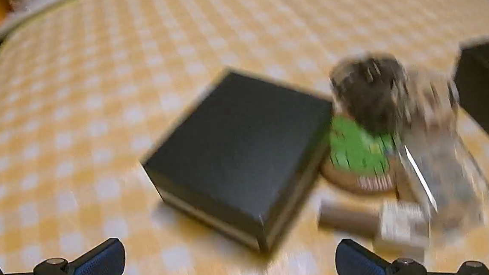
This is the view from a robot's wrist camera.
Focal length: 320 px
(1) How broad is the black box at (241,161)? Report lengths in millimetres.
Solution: 103 mm
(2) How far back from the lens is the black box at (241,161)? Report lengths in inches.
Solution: 8.1 in
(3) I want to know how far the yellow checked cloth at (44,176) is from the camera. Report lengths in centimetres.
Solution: 27.6 cm
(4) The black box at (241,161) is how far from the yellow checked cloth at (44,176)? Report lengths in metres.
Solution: 0.202 m
